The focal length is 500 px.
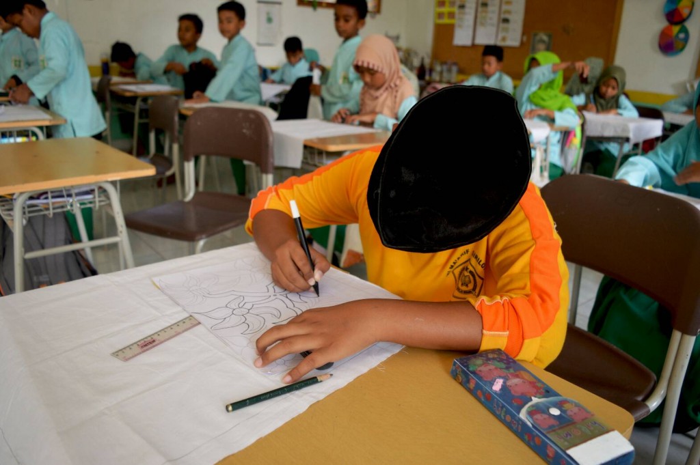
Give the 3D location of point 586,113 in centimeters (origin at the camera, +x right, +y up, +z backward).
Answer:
(228, 115, -476)

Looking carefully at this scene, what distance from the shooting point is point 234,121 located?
7.16 ft

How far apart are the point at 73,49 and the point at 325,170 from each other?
2.62 meters

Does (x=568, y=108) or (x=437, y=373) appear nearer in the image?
(x=437, y=373)

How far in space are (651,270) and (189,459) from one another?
101 centimetres

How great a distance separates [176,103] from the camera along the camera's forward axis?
2709 mm

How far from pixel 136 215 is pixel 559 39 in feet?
18.4

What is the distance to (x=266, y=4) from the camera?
6262 mm

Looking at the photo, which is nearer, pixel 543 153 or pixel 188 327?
pixel 188 327

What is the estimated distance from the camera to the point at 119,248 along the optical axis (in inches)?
68.0

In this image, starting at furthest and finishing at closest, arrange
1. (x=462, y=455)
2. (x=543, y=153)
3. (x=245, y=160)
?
(x=543, y=153), (x=245, y=160), (x=462, y=455)

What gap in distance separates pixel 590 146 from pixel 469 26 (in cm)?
317

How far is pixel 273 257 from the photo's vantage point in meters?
0.90

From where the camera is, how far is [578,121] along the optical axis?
3.99m

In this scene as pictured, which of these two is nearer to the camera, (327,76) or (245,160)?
(245,160)

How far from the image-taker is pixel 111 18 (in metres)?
5.18

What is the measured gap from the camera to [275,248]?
918 mm

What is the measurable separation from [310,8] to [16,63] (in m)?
3.74

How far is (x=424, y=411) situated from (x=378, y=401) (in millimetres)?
53

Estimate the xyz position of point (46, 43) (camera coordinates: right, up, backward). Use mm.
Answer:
(-1746, 1090, -2854)

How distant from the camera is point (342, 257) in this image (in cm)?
235

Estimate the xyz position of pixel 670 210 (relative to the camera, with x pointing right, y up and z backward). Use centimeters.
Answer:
(68, 5, -106)

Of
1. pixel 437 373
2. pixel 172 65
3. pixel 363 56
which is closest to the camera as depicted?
pixel 437 373
